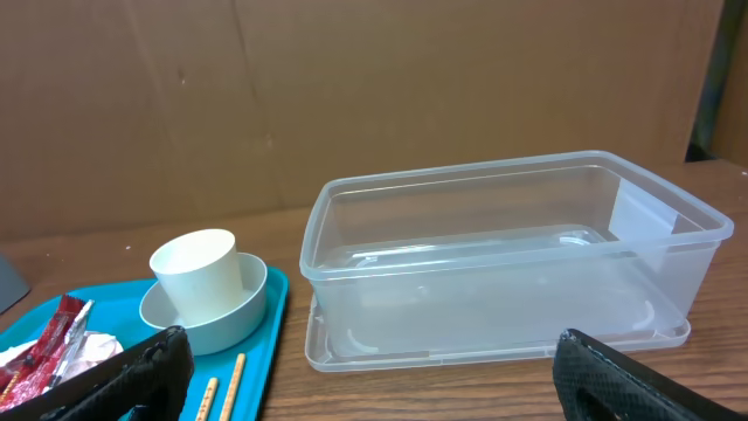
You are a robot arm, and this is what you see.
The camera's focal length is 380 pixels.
sideways offset of the teal tray near (115, 321) from fingertips:
Left by 0.29 m.
the small white cup near (195, 261) L/R:
Left.
camera range to the small white cup near (195, 261):
0.34 m.
